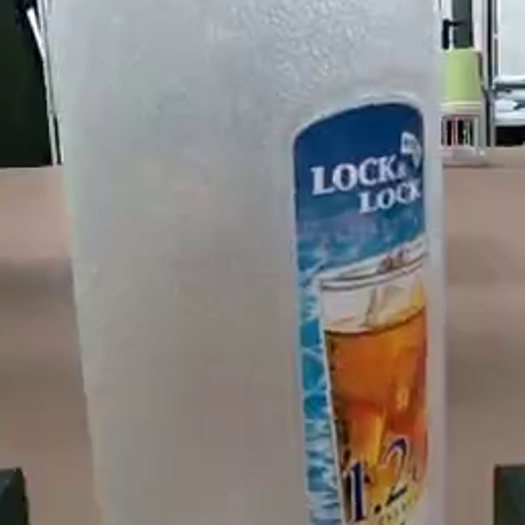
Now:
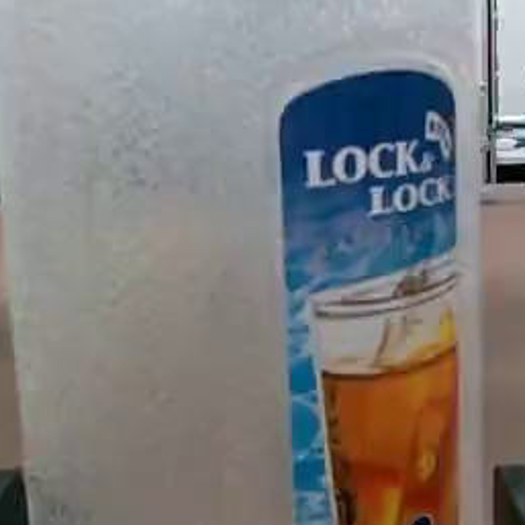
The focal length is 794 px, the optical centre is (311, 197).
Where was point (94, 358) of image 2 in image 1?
[126, 325]
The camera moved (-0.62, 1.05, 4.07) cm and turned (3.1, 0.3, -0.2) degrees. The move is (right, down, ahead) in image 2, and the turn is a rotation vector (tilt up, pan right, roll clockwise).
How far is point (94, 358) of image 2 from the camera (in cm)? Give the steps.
In image 1: (126, 325)
Lens distortion: small
With the camera's turn undone = (126, 325) rotated by (-3.1, -0.3, 0.2) degrees = (119, 369)
Parallax in x = 119 − 94 = 25 px
Pixels from centre = 119 − 311 = -192 px
Depth = (focal length × move right − pixels from centre × move ahead) / parallax = (794 × (-0.62) − (-192) × 4.07) / 25 = (-492.28 − (-781.44)) / 25 = 289.16 / 25 = 11.6 cm
